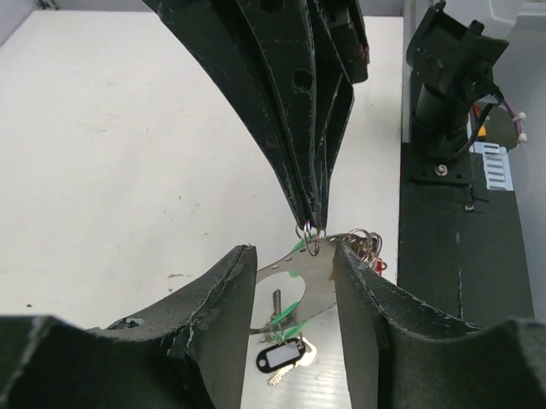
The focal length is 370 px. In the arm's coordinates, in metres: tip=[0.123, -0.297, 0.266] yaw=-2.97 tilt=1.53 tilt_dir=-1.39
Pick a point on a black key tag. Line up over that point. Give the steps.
Black key tag: at (283, 354)
Spot straight below the gripper: (329, 382)
Gap right in the image ≈ -0.041 m
Gap up in the image ≈ 0.024 m
Image right, in the arm's axes = (cos(yaw), sin(yaw)) = (cos(-2.97), sin(-2.97)) = (-0.985, -0.171)
Image up, in the arm's axes = (-sin(yaw), cos(yaw)) = (0.171, -0.985)
Move = gap right · image right + gap up · image up = -0.041 · (-0.985, -0.171) + 0.024 · (0.171, -0.985) = (0.044, -0.017) m
Target = tip + move = (0.123, -0.297) + (0.044, -0.017) = (0.167, -0.314) m
Distance to move = √(0.044² + (-0.017)²) = 0.047 m
Lined up to begin with (within 0.02 m)? 0.047 ≥ 0.02, so no
